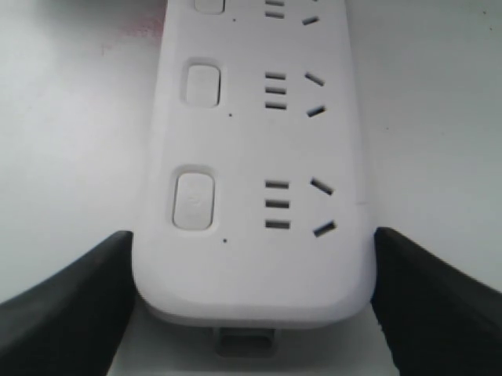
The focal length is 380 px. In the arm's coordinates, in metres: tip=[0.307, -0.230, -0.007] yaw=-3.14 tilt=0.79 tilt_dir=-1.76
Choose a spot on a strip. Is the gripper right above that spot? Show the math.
Strip: pixel (251, 267)
Spot straight below the gripper: (255, 273)
Offset right in the image ≈ -0.005 m
Offset up in the image ≈ -0.002 m
Image right, in the arm's axes = (cos(yaw), sin(yaw)) = (cos(-3.14), sin(-3.14)) = (-1.000, -0.002)
Image up, in the arm's axes = (-sin(yaw), cos(yaw)) = (0.002, -1.000)
Move = offset right × image right + offset up × image up = -0.005 × (-1.000, -0.002) + (-0.002) × (0.002, -1.000) = (0.005, 0.002) m
Target = tip + move = (0.307, -0.230) + (0.005, 0.002) = (0.312, -0.228) m
Length of the move = √(0.005² + 0.002²) = 0.005 m
Lined up (within 0.02 m)? 0.005 < 0.02, so yes
